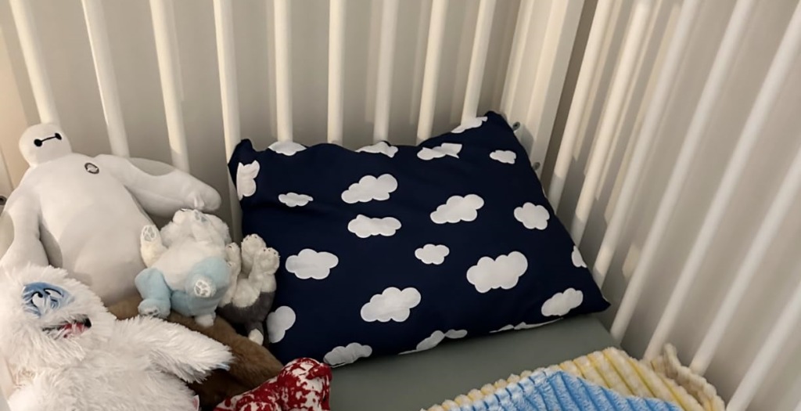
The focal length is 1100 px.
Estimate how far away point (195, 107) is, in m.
1.559
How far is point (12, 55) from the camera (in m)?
1.419
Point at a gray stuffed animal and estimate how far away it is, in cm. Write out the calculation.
Position in the image: (250, 286)
Edge pixels: (247, 337), (254, 234)
Size in the image = √((254 − 247)² + (337 − 234)²) = 103 px
Real size ≈ 13.7 cm
Distance = focal length × real size ÷ size in the image = 1100 × 13.7 ÷ 103 = 146.3 cm
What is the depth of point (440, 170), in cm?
159.2
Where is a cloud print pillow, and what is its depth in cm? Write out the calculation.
Position in the image: (408, 243)
Edge pixels: (245, 234), (578, 253)
Size in the image = √((578 − 245)² + (253 − 234)²) = 334 px
Real size ≈ 46.4 cm
Distance = focal length × real size ÷ size in the image = 1100 × 46.4 ÷ 334 = 152.8 cm
